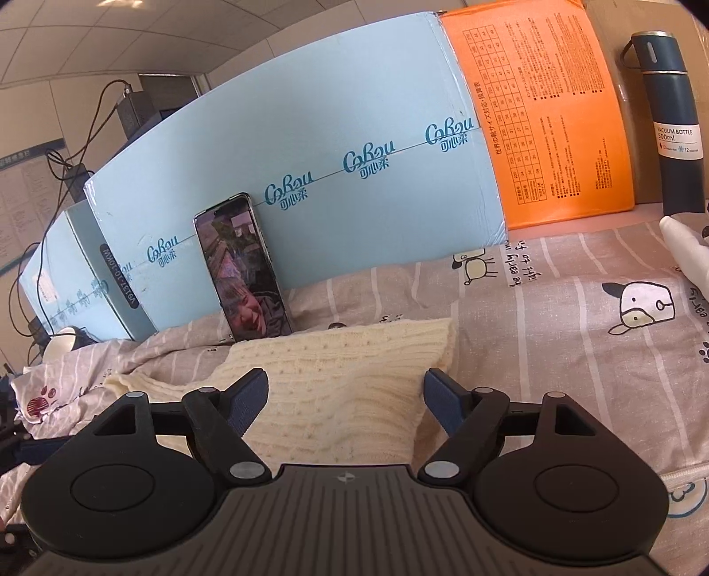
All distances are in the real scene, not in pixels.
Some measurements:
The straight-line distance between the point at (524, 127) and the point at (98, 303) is 659 mm.
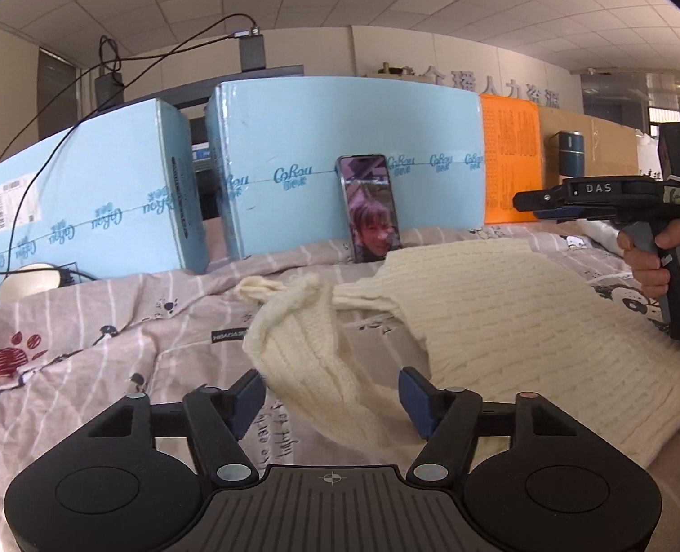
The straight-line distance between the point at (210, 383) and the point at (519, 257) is 378 mm.
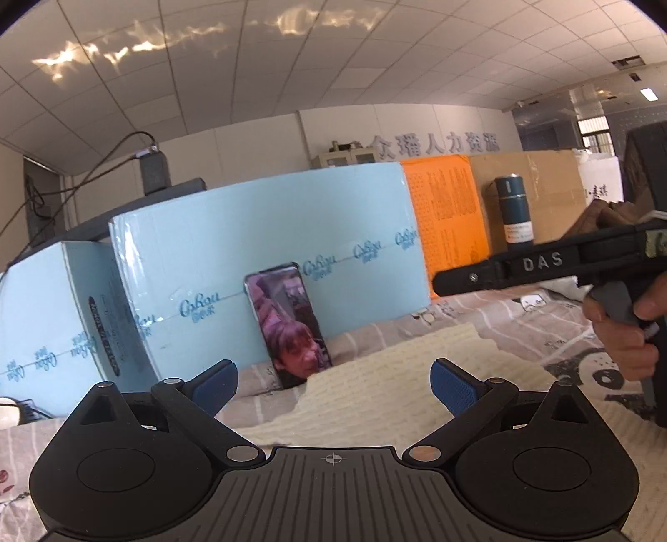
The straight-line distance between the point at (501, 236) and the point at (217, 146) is 3995 mm.
